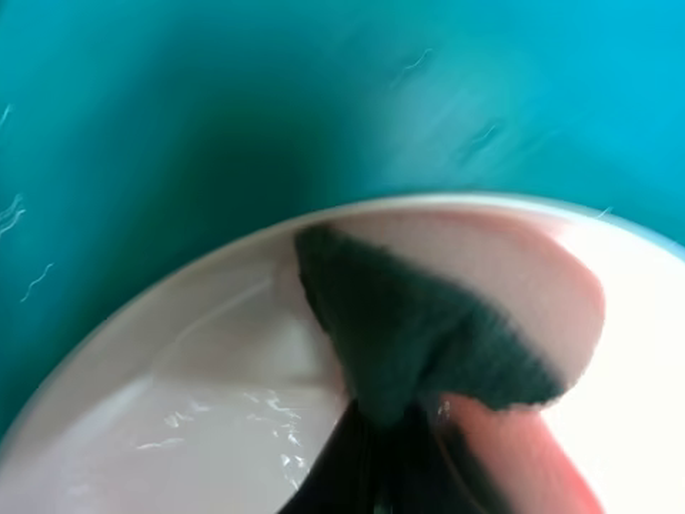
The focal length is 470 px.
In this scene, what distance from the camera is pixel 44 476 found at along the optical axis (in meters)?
0.114

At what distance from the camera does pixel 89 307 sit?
0.104 m

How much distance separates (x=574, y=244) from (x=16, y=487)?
14.2 centimetres

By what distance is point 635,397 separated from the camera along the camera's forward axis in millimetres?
111

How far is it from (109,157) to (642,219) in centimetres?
12.0

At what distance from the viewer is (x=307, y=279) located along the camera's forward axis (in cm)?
10.3

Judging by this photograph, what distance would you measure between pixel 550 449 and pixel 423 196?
0.073 m

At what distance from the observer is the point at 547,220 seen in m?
0.103

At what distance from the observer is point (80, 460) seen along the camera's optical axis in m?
0.114

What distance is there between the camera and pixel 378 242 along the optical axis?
4.03 inches

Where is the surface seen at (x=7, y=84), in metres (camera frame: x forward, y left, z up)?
(0.094, 0.064, 0.033)

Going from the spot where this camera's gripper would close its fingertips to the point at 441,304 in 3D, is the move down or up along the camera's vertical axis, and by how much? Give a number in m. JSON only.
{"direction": "up", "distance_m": 0.023}

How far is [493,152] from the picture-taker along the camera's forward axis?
0.100 metres

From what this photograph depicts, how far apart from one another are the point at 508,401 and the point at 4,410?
11.4cm

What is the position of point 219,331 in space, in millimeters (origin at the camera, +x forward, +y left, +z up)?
(108, 28, -17)

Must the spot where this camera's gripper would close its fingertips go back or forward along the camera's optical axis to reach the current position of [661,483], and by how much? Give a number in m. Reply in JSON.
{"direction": "forward", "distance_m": 0.021}

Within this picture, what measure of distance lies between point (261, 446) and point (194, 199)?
0.060 meters

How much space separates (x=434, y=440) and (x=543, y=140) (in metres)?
0.069

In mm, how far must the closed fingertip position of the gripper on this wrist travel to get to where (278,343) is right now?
29

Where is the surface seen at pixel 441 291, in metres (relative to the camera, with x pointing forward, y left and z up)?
(0.104, -0.023, -0.008)

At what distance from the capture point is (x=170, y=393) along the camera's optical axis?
111mm

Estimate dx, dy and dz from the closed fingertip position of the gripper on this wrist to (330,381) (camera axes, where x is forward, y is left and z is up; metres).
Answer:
(0.011, 0.010, 0.006)
